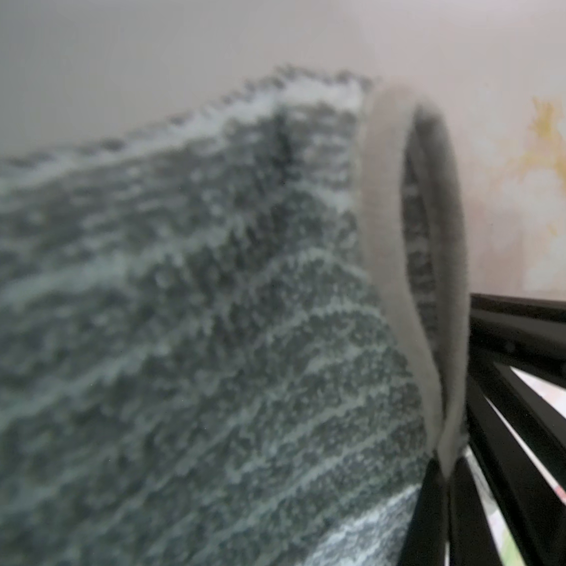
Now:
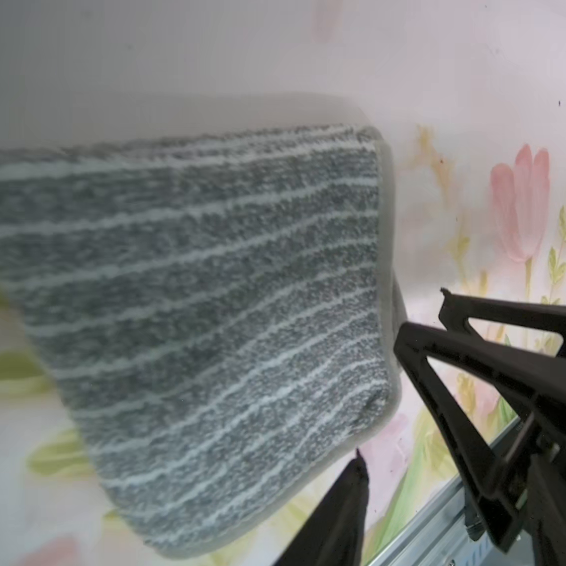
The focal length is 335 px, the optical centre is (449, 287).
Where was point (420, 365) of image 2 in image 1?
moved
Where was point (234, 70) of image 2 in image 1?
[185, 46]
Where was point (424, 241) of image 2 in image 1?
[534, 287]
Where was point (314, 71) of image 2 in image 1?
[343, 24]
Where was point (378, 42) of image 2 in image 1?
out of view
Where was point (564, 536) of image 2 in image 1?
on the gripper
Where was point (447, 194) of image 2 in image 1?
out of view
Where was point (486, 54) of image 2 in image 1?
out of view
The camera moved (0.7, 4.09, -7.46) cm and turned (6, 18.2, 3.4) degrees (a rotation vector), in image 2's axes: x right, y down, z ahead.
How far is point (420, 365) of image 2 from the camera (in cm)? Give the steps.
Same point in image 1: it moved, so can't triangulate
Depth by eye ~ 14.6 cm
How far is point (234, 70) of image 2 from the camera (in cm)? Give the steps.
Same point in image 1: (185, 46)
Lens distortion: small, but non-square pixels can throw off triangulation
Depth by eye ~ 12.5 cm
